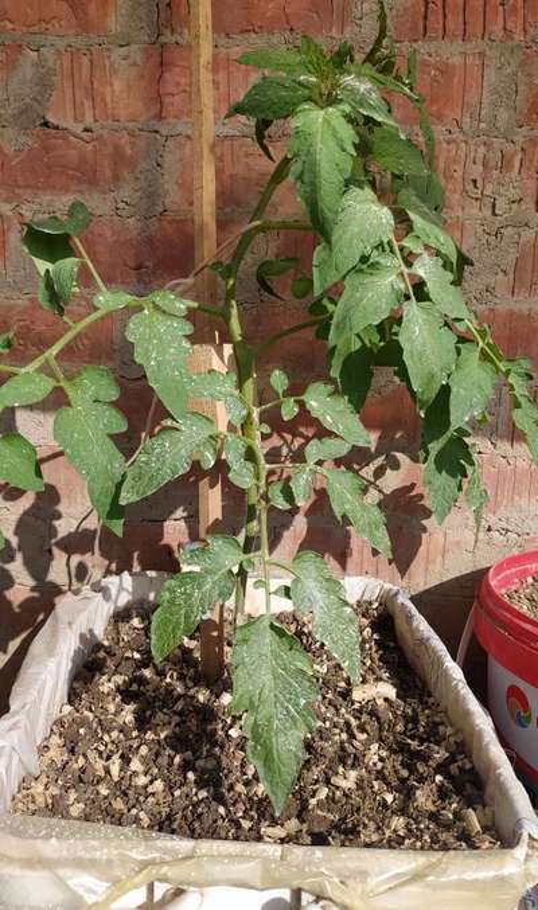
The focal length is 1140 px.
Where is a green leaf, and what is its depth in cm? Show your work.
Pixel: (273, 702)
Edge pixels: (265, 616), (279, 813)
Span in the image = sqrt((279 - 265)^2 + (813 - 616)^2) = 197 px
True span: about 14.0 cm
Depth = focal length * true span / span in the image = 1140 * 14.0 / 197 = 81.0 cm
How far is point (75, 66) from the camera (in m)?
1.099
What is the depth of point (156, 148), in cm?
111.7
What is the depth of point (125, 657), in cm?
108.4
